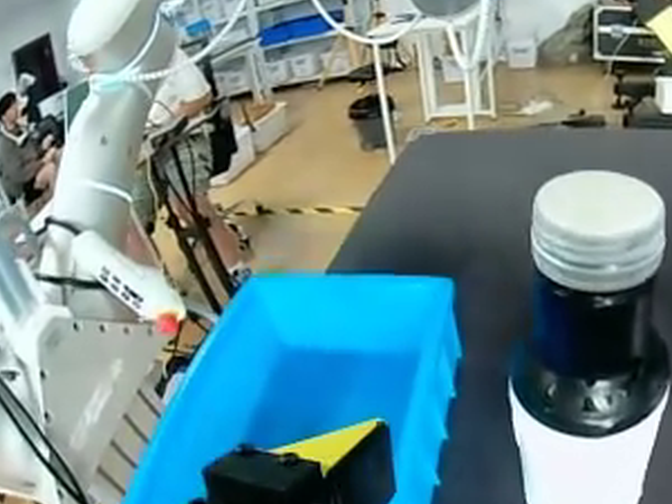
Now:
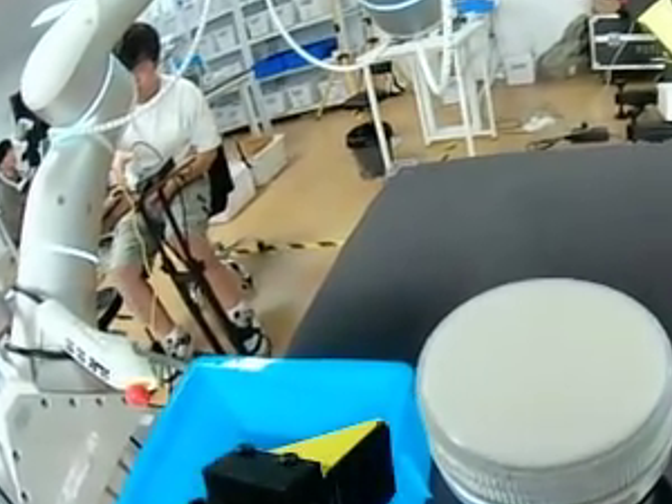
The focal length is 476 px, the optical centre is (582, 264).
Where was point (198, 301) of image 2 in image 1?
[198, 257]
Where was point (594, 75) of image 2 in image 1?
[595, 64]
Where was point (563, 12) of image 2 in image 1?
[569, 2]
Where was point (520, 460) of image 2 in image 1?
[593, 239]
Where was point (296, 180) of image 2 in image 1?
[297, 147]
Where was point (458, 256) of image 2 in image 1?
[475, 212]
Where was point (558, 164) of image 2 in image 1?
[561, 142]
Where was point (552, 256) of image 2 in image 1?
hidden
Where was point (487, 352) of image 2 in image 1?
[572, 198]
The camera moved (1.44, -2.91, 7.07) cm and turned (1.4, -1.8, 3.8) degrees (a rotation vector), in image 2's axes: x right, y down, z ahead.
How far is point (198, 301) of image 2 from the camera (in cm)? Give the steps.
In image 1: (198, 257)
Lens distortion: too large to triangulate
Depth by eye ≈ 112.7 cm
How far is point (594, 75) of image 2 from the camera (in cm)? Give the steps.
In image 1: (595, 64)
Lens distortion: too large to triangulate
Depth by eye ≈ 370.4 cm
